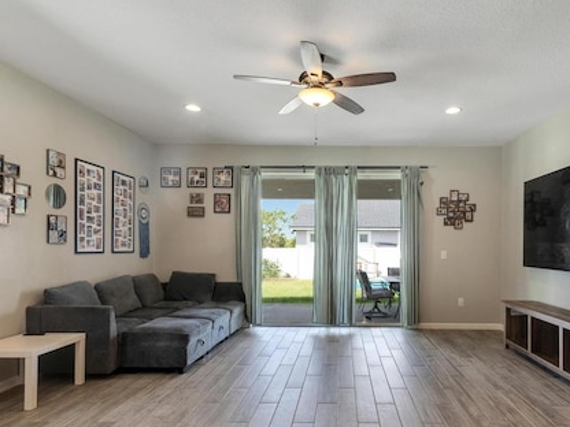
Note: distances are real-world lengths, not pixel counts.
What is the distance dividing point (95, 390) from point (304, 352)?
79.6 inches

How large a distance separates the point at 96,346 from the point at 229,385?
126 cm

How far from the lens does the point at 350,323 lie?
554 cm

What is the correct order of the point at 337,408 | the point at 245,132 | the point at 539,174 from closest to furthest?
the point at 337,408 → the point at 539,174 → the point at 245,132

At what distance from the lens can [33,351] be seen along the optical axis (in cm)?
307

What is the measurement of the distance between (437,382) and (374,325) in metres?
2.32

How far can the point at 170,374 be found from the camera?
3783 millimetres

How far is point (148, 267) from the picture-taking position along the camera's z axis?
232 inches

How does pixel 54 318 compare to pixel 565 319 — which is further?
pixel 54 318

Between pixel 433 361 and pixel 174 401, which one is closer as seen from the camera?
pixel 174 401

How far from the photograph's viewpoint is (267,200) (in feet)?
20.1

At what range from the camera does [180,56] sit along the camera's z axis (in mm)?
3271

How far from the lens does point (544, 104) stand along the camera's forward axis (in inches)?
149

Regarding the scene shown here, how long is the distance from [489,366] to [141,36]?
4.19 metres

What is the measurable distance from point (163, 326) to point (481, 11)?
367 cm

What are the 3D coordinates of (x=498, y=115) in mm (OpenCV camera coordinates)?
(2422, -1108, 4193)

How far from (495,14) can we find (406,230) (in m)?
3.47

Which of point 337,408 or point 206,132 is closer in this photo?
point 337,408

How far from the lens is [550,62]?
2921 millimetres

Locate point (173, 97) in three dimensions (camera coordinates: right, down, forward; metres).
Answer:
(-1.07, -1.14, 4.18)

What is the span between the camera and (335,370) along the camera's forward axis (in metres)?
3.68

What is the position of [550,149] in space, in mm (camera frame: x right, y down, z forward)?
(3006, -725, 4083)

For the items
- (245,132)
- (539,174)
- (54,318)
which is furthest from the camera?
(245,132)
